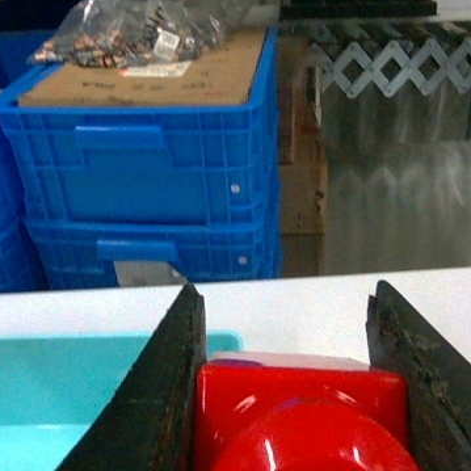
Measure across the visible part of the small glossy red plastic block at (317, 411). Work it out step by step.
True size ~ 3.1 cm
Opposite edges: (196, 411), (406, 411)
Size in the image = 406 - 196 = 210 px
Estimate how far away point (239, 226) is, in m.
0.650
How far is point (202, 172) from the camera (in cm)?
62.4
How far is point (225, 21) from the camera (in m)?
0.857
